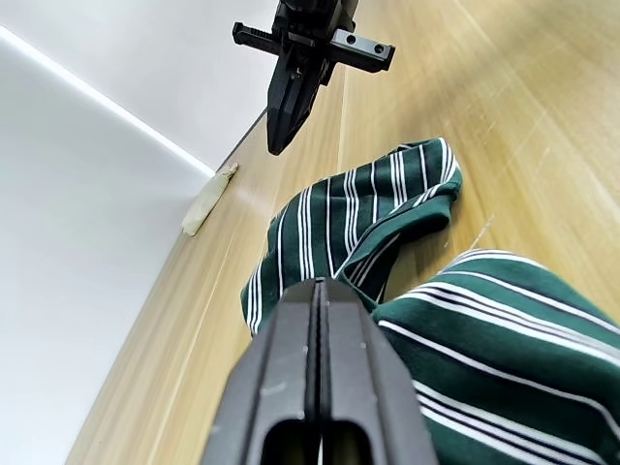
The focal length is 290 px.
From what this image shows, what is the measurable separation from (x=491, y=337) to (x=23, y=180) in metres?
0.914

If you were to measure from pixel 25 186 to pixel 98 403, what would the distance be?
50.3 cm

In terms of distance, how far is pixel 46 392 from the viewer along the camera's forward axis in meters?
0.557

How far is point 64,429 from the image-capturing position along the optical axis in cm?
56.1

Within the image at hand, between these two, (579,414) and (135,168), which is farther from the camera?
(135,168)

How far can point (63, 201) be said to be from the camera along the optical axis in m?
0.692

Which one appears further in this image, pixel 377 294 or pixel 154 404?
pixel 154 404

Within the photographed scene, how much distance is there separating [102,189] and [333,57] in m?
0.780

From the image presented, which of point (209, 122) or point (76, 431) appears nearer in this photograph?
point (76, 431)

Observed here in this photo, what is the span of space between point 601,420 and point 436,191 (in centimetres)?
12.9

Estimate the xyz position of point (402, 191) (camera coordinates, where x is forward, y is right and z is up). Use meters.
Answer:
(0.204, 0.061, 0.042)

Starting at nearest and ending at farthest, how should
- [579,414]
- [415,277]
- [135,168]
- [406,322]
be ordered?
1. [579,414]
2. [406,322]
3. [415,277]
4. [135,168]

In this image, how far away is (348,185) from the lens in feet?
0.739

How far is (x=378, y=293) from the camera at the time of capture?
7.20 inches

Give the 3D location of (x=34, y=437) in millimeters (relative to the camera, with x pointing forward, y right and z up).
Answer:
(522, -513, -341)

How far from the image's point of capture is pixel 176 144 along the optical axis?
0.901 m

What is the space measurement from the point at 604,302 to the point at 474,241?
62 mm

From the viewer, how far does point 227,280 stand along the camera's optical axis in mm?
423

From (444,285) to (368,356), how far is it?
0.198 feet

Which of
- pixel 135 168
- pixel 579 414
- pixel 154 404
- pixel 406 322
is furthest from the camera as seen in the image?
pixel 135 168

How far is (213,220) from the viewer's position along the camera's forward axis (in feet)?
2.245

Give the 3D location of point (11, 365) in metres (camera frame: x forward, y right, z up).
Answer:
(0.530, -0.560, -0.211)

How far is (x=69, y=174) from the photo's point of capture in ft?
2.359
